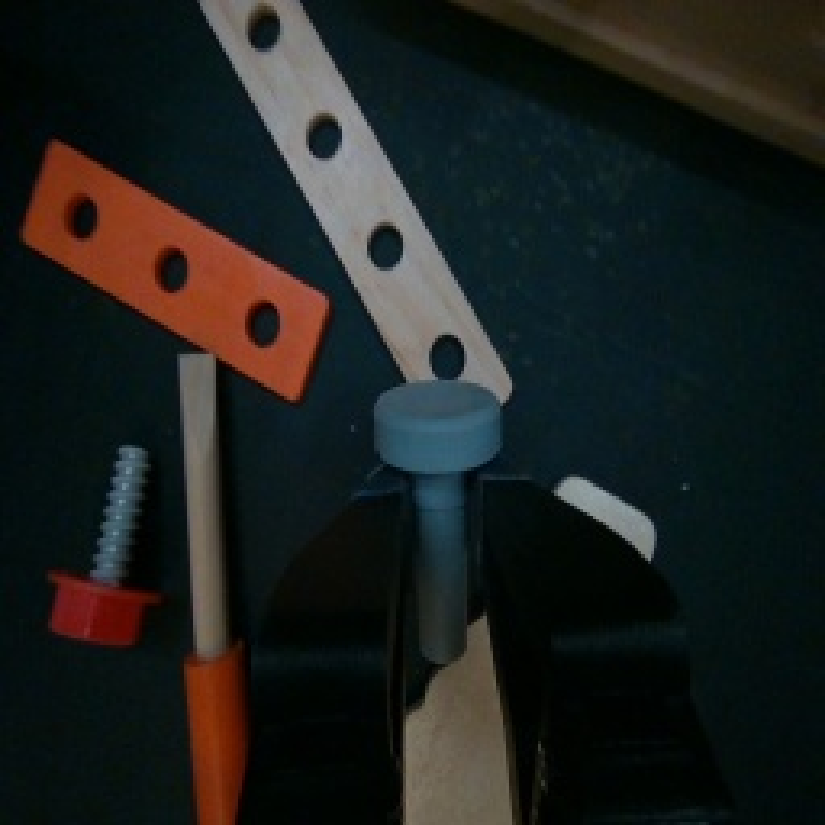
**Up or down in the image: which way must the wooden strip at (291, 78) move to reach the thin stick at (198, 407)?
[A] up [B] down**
B

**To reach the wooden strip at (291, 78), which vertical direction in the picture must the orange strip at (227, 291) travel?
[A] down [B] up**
B

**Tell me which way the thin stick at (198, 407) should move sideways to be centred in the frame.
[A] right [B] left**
A

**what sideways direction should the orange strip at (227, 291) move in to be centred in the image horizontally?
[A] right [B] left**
A

